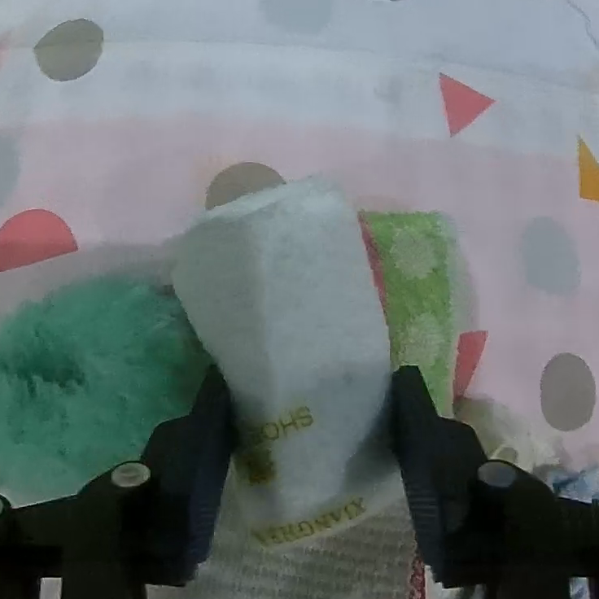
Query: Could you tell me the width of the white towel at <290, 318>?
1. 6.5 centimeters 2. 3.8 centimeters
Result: 2
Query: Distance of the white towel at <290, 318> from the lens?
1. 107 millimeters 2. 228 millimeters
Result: 1
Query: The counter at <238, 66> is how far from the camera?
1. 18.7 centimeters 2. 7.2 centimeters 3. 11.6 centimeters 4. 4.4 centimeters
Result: 1
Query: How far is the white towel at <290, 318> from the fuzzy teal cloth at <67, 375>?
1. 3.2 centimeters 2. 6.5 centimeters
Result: 2
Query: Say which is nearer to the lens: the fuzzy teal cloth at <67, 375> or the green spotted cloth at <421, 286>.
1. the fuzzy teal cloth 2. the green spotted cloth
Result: 1
